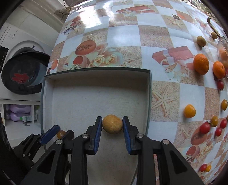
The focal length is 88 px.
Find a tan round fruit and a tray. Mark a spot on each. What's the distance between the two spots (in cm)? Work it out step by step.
Tan round fruit: pixel (112, 124), depth ~ 10.7 cm
Tray: pixel (99, 99), depth ~ 14.2 cm
Gap across the image ~ 3.6 cm
Depth gap = 14.2 - 10.7 = 3.5 cm
Straight-line distance = sqrt(gap across the image**2 + depth gap**2) = sqrt(3.6**2 + 3.5**2) = 5.0 cm
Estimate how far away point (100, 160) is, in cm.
13.4
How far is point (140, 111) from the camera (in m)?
0.125
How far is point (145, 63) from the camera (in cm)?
12.8
